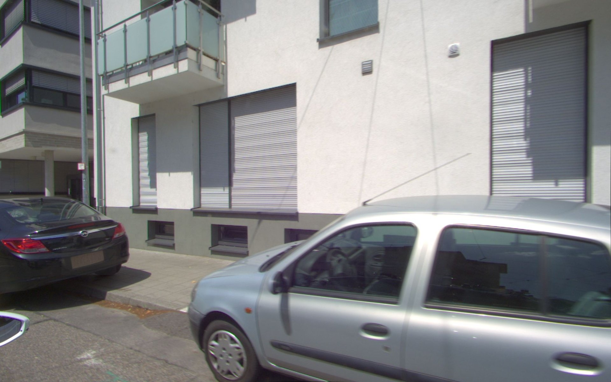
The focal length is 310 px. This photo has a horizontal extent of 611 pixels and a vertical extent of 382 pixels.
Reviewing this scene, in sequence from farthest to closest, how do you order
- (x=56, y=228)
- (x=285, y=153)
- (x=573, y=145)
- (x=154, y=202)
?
(x=154, y=202) > (x=285, y=153) > (x=56, y=228) > (x=573, y=145)

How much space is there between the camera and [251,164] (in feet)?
22.1

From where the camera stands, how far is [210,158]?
737cm

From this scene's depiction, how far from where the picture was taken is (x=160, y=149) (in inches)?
315

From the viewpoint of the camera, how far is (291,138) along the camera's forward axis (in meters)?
6.24

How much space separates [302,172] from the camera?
589 cm

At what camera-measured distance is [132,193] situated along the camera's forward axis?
8643mm

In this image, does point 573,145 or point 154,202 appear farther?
point 154,202

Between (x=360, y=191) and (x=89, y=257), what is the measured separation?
169 inches

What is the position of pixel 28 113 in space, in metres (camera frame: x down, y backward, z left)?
(-3.17, -12.34, 10.95)

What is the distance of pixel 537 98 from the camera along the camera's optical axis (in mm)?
4252

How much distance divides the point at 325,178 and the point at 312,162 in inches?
15.4

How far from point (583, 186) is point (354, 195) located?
307cm

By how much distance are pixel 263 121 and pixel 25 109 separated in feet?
39.1

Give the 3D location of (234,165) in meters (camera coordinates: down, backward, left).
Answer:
(-0.67, -6.99, 1.60)

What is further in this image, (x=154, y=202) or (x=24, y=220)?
(x=154, y=202)

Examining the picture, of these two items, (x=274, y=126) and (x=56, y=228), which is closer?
(x=56, y=228)

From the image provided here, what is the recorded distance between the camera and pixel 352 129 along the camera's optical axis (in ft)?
17.5

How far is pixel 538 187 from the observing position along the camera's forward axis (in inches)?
169

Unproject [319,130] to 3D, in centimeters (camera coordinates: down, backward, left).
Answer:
(-115, -567, -26)

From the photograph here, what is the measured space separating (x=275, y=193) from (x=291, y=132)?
1.23 metres

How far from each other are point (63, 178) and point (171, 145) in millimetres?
14497

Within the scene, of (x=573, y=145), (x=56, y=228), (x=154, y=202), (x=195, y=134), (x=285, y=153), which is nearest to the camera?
(x=573, y=145)
